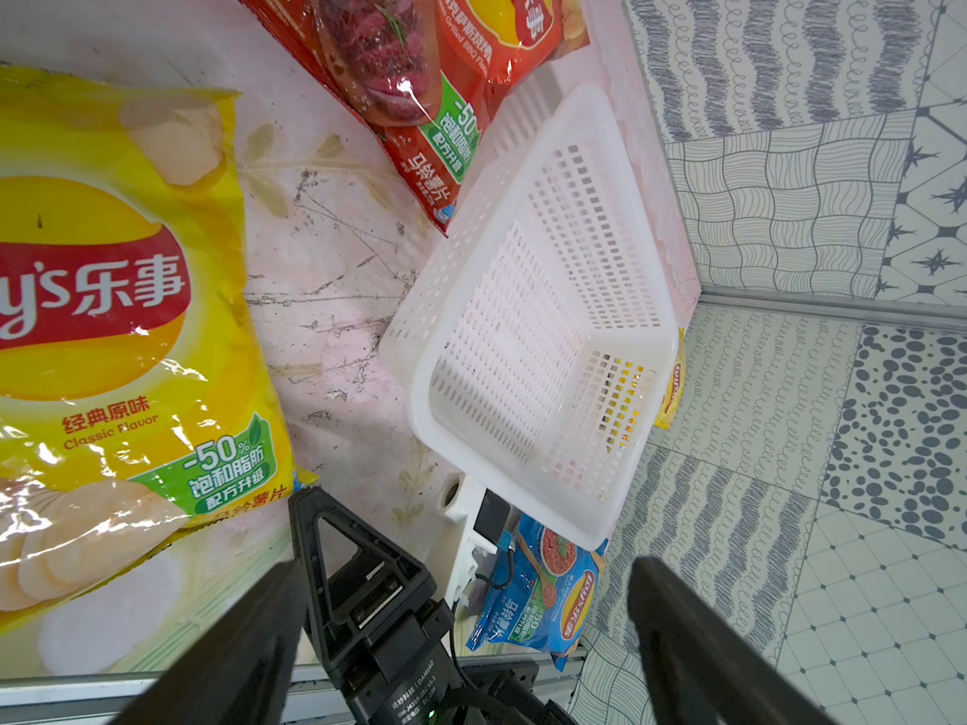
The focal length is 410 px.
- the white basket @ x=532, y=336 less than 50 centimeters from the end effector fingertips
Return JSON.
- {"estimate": true}
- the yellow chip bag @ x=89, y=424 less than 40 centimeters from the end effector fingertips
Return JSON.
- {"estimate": true}
